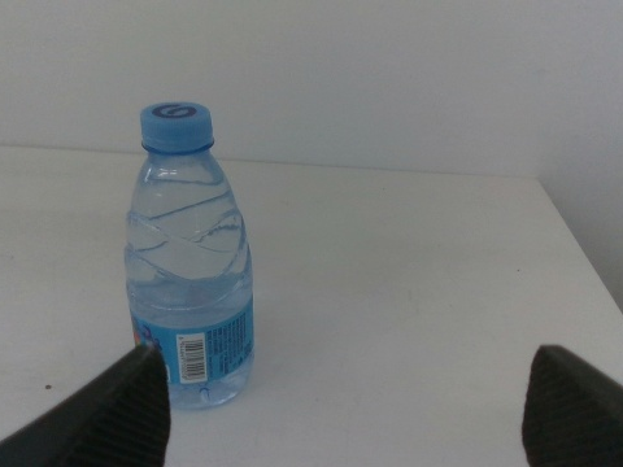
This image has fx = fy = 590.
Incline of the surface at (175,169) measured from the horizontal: 88 degrees
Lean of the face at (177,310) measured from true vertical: 18 degrees
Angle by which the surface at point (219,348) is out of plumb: 4 degrees
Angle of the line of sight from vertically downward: 60 degrees
